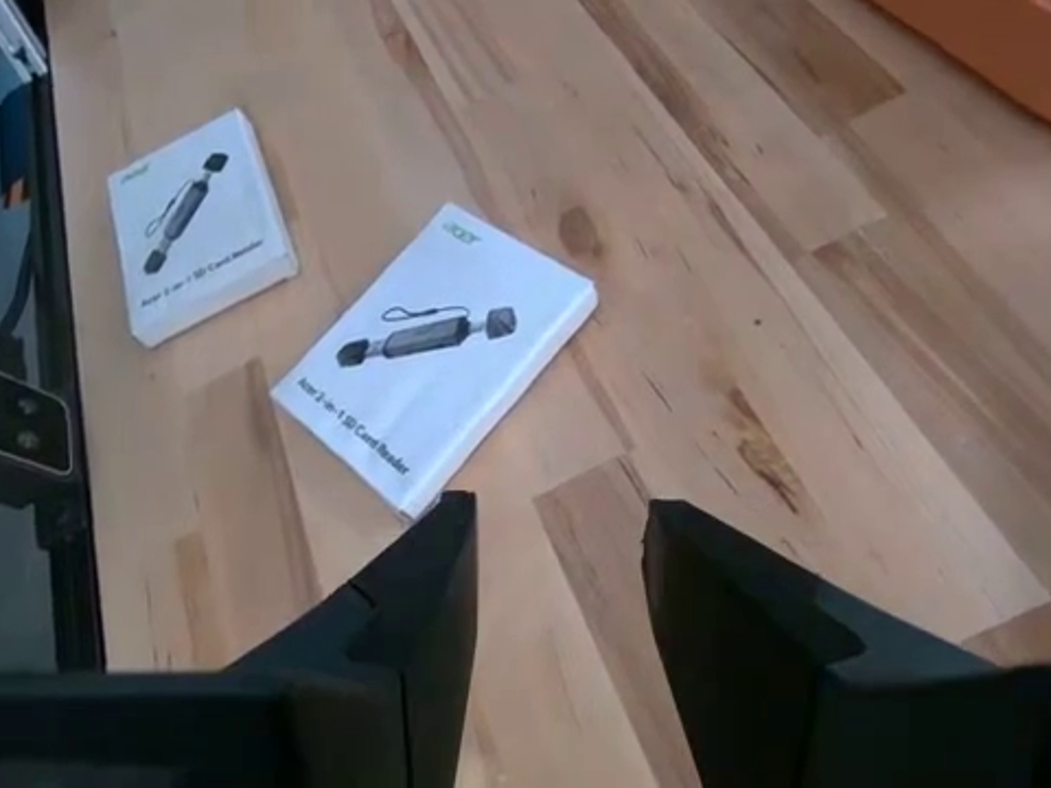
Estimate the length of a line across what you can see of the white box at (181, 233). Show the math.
Real size ≈ 8.7 cm
Endpoints: (120, 265), (273, 187)
Apparent size = √((273 − 120)² + (265 − 187)²) = 172 px
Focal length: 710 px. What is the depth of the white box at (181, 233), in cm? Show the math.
Distance from the camera = focal length × real size / apparent size = 710 × 8.7 / 172 = 35.9 cm
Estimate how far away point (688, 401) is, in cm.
26.8
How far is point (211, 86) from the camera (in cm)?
43.0
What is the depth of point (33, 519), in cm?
31.8
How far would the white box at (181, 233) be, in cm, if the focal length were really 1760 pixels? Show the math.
Distance from the camera = focal length × real size / apparent size = 1760 × 8.7 / 172 = 89.0 cm
